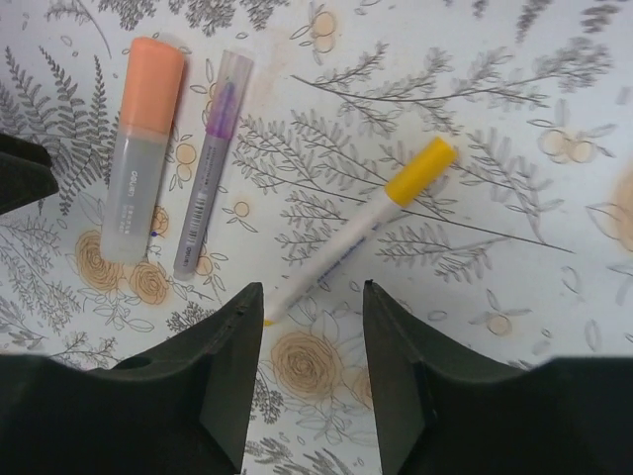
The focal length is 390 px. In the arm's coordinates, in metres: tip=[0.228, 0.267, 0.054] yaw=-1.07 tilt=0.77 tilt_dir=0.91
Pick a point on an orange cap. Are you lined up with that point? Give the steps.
Orange cap: at (154, 64)
Where the gripper would land if lowered vertically: (344, 268)
Offset right in the image: about -0.088 m
Offset up in the image: about 0.095 m
Image right, in the arm's axes = (cos(yaw), sin(yaw)) = (cos(-1.07), sin(-1.07)) = (0.480, -0.877)
Image up, in the arm's axes = (-sin(yaw), cos(yaw)) = (0.877, 0.480)
Move = offset right * image right + offset up * image up = -0.088 * (0.480, -0.877) + 0.095 * (0.877, 0.480) = (0.041, 0.123) m
Goal = tip + move = (0.228, 0.267) + (0.041, 0.123) = (0.269, 0.390) m
Distance to move = sqrt(0.041^2 + 0.123^2) = 0.130 m
Lined up (within 0.02 m)? 0.130 >= 0.02, so no
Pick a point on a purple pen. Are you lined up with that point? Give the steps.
Purple pen: at (235, 66)
Where the gripper would land if lowered vertically: (344, 268)
Offset right in the image: about -0.048 m
Offset up in the image: about 0.093 m
Image right, in the arm's axes = (cos(yaw), sin(yaw)) = (cos(-1.07), sin(-1.07)) = (0.480, -0.877)
Image up, in the arm's axes = (-sin(yaw), cos(yaw)) = (0.877, 0.480)
Move = offset right * image right + offset up * image up = -0.048 * (0.480, -0.877) + 0.093 * (0.877, 0.480) = (0.059, 0.087) m
Goal = tip + move = (0.228, 0.267) + (0.059, 0.087) = (0.287, 0.354) m
Distance to move = sqrt(0.059^2 + 0.087^2) = 0.105 m
Lined up (within 0.02 m)? 0.105 >= 0.02, so no
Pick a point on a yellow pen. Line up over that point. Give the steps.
Yellow pen: at (438, 155)
Where the gripper would land if lowered vertically: (344, 268)
Offset right in the image: about 0.041 m
Offset up in the image: about 0.052 m
Image right, in the arm's axes = (cos(yaw), sin(yaw)) = (cos(-1.07), sin(-1.07)) = (0.480, -0.877)
Image up, in the arm's axes = (-sin(yaw), cos(yaw)) = (0.877, 0.480)
Move = offset right * image right + offset up * image up = 0.041 * (0.480, -0.877) + 0.052 * (0.877, 0.480) = (0.065, -0.011) m
Goal = tip + move = (0.228, 0.267) + (0.065, -0.011) = (0.293, 0.256) m
Distance to move = sqrt(0.065^2 + (-0.011)^2) = 0.066 m
Already lined up (within 0.02 m)? 0.066 >= 0.02, so no
